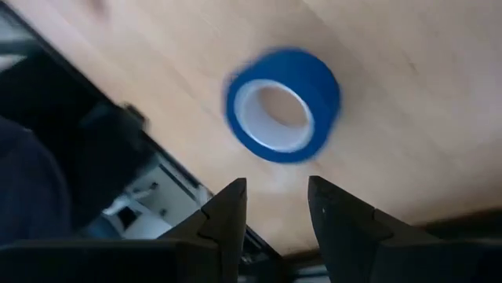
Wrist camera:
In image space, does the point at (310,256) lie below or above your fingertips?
below
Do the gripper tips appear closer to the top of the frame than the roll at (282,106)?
no
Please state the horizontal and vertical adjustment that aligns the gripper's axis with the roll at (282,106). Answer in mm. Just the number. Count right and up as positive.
8, 21
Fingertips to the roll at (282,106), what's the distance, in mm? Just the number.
66
